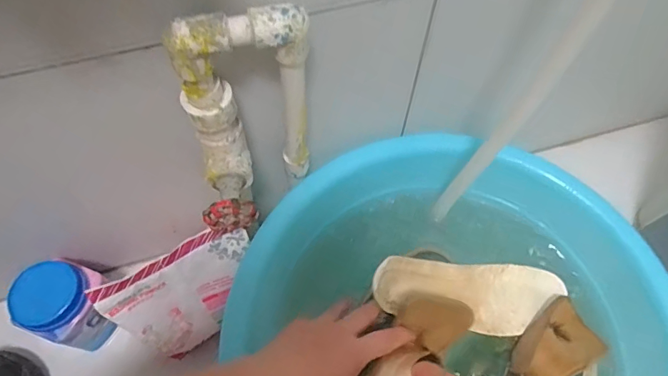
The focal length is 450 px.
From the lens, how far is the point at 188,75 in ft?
1.047

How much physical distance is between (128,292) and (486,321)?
376 mm

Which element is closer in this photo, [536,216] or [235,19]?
[235,19]

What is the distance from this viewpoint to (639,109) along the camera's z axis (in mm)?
771

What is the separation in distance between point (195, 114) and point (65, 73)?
17.0 centimetres

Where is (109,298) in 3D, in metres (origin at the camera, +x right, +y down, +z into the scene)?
(-0.213, 0.105, 0.432)

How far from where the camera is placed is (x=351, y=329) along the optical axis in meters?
0.410

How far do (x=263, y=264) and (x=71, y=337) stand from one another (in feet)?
0.816

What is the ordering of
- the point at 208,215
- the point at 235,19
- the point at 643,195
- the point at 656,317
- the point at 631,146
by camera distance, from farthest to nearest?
the point at 631,146, the point at 643,195, the point at 656,317, the point at 208,215, the point at 235,19

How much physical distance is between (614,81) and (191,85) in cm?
76.6

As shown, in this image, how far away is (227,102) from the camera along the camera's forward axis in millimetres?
360

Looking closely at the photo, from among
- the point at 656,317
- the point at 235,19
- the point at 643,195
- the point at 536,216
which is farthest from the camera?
the point at 643,195

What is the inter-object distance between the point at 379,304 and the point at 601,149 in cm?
58.7

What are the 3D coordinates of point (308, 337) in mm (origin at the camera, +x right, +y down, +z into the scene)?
(-21, 125, 378)

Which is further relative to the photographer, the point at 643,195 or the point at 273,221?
the point at 643,195

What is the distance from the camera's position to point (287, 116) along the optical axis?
0.413 meters

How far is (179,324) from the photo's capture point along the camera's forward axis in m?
0.507

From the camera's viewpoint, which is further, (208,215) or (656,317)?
(656,317)

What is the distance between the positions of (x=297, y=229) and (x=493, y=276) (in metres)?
0.236

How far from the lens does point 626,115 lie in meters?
0.777

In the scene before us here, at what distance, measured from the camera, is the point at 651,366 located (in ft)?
1.476

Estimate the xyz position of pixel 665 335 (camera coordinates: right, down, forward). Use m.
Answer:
(0.329, 0.147, 0.436)

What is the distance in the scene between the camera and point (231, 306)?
44.3 cm
